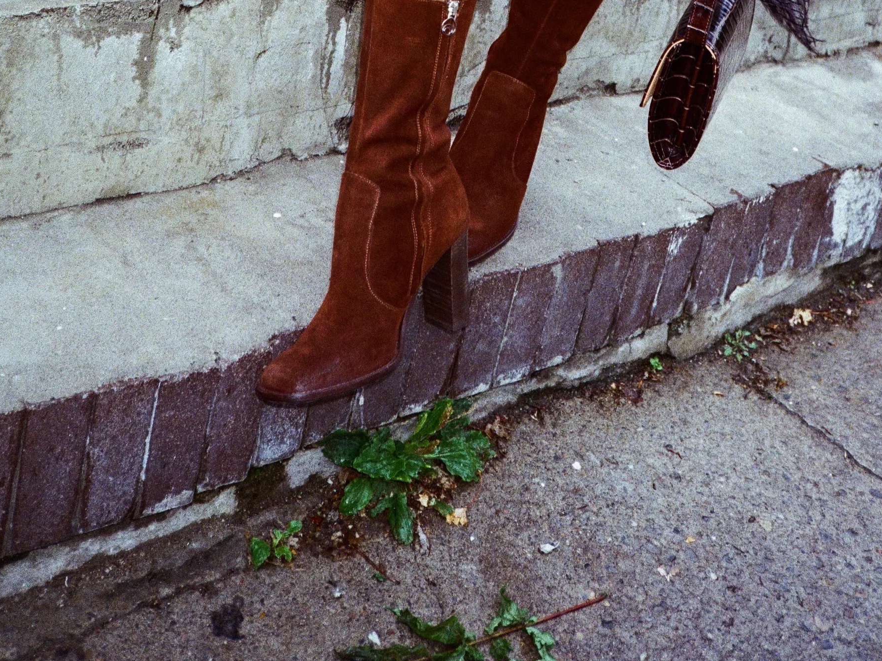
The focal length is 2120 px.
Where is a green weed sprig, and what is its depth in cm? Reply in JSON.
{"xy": [407, 464], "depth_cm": 214.3}
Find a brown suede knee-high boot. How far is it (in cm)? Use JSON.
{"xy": [388, 207], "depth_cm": 196.0}
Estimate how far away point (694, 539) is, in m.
2.17
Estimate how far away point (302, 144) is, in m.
2.34
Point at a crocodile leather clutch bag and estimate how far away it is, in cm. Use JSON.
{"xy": [696, 68], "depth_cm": 205.6}
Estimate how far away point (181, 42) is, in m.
2.16
